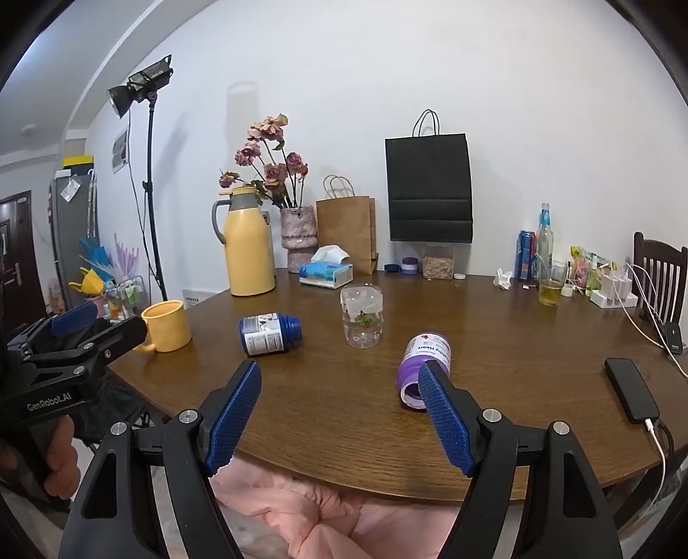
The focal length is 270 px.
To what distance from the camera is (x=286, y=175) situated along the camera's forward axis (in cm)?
79.5

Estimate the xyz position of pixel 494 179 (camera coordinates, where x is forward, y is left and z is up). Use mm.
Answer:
(711, -510, 371)

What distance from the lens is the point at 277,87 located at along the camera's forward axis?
2.789 ft

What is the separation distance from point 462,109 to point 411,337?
78.1 centimetres

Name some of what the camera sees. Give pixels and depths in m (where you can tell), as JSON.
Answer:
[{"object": "purple bottle", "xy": [424, 348], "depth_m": 0.300}, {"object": "clear plastic cup", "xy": [362, 316]}, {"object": "yellow mug", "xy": [166, 327], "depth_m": 0.416}, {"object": "phone", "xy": [630, 389]}]

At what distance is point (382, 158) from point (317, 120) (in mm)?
302

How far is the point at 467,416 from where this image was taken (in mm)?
76

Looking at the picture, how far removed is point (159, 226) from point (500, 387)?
181.5 centimetres

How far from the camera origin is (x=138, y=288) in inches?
60.07

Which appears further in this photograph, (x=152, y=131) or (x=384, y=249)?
(x=152, y=131)

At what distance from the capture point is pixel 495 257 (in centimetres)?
79.3

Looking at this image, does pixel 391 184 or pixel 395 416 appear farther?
pixel 391 184

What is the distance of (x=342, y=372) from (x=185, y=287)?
1.418 m

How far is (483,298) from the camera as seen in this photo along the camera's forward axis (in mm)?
616

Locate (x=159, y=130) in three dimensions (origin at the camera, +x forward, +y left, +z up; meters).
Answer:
(1.140, 1.145, 1.017)

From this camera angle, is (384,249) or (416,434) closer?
(416,434)

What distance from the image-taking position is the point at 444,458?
208 millimetres

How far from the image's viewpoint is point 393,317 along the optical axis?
550 millimetres
